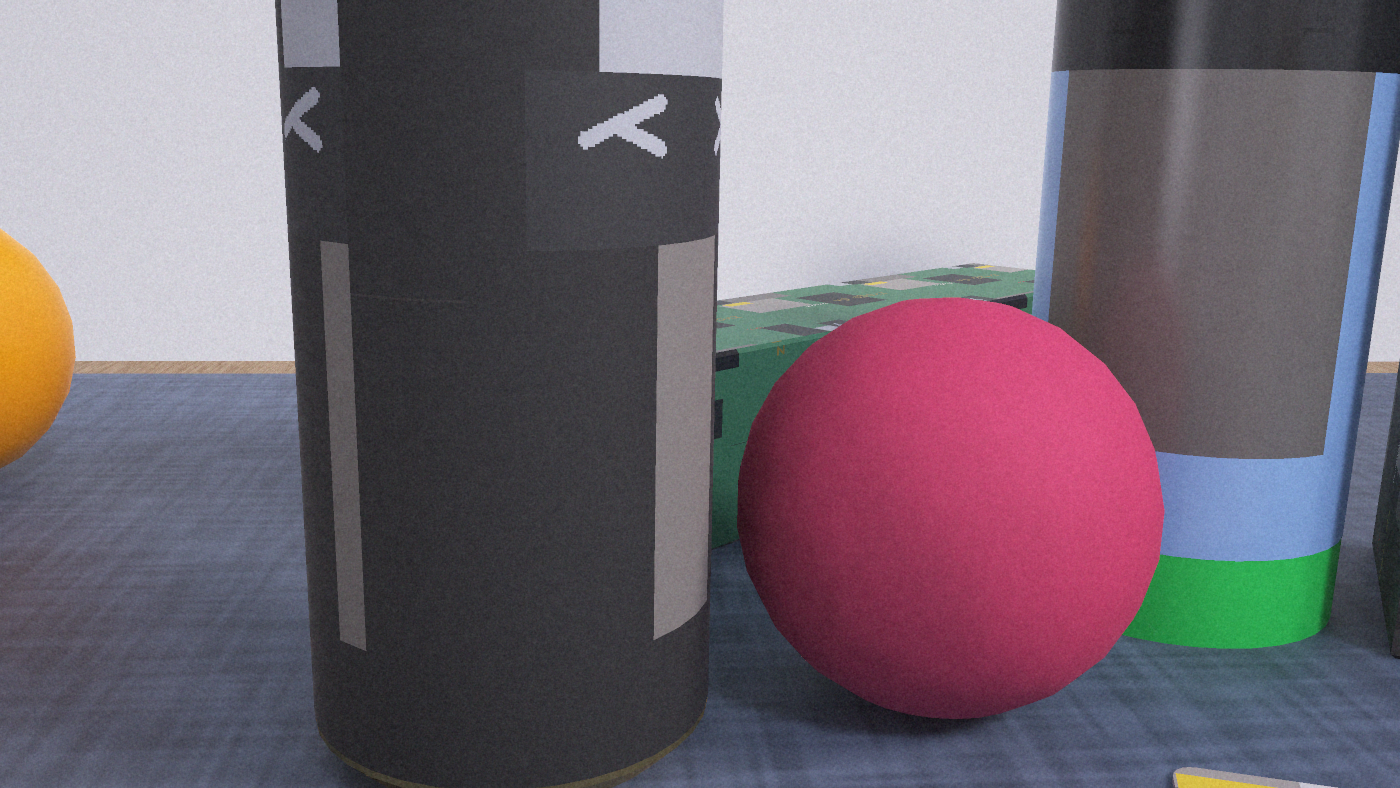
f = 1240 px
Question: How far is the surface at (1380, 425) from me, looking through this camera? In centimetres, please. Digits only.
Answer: 34.8

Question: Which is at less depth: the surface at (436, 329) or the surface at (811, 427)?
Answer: surface at (436, 329)

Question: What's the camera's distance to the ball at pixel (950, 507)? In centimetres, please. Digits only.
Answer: 14.7

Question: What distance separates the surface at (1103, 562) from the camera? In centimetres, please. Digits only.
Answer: 15.1

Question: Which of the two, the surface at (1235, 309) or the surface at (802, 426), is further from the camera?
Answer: surface at (1235, 309)

